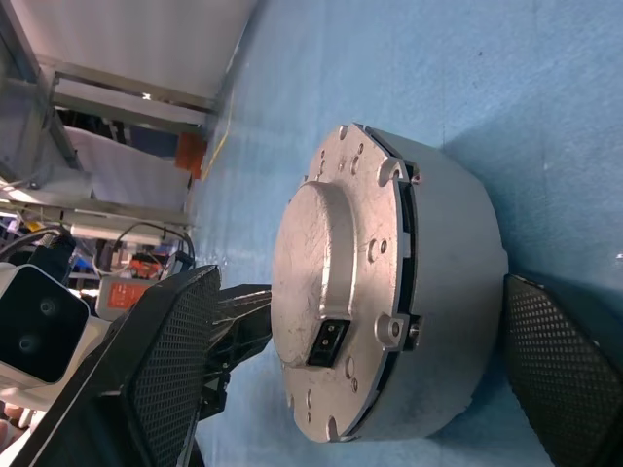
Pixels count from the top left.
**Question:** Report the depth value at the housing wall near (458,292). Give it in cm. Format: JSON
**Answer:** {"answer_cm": 8.6}

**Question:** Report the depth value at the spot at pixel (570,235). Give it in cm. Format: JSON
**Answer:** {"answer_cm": 8.9}

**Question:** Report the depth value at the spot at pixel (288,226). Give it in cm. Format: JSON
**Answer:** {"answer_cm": 12.7}

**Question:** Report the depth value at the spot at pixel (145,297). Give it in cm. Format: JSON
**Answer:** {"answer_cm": 7.6}

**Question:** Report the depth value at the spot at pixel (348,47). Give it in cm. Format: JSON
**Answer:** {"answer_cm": 23.2}

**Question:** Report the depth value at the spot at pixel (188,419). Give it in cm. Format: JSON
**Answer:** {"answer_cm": 8.0}

